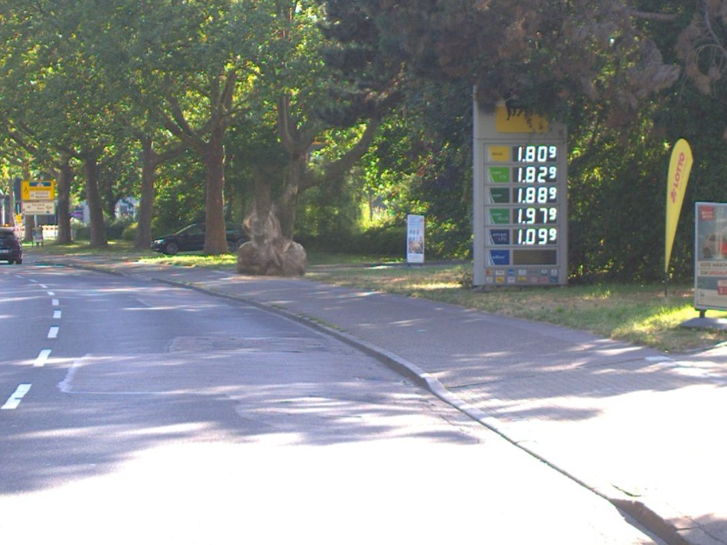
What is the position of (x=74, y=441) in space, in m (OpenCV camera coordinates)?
(-1.97, 1.15, 15.88)

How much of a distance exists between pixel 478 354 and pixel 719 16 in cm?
1321

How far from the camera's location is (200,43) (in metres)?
78.2

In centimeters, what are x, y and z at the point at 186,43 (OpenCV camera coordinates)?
(-566, -726, 7432)

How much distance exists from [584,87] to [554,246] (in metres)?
3.17

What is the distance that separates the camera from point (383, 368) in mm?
24931

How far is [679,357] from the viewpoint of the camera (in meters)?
24.9

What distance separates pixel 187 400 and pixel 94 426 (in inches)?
111

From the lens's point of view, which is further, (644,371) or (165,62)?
(165,62)

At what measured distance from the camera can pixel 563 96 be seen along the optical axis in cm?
4315

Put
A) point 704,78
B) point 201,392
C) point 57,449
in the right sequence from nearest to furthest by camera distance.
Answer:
1. point 57,449
2. point 201,392
3. point 704,78

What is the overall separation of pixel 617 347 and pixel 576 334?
2597 mm

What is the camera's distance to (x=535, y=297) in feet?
127

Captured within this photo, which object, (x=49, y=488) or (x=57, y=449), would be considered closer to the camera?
(x=49, y=488)

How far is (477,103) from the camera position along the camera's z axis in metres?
46.8

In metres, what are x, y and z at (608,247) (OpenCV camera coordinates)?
(4.80, -0.48, 46.02)

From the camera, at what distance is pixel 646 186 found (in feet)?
144

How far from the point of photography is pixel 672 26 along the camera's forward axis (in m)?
39.3

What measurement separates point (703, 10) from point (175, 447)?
82.4 feet

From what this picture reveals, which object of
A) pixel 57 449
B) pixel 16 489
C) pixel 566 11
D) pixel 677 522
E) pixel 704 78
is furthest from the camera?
pixel 566 11

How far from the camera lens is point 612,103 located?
43.5 metres

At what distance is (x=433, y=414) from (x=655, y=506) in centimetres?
665

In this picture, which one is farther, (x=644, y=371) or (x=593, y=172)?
(x=593, y=172)
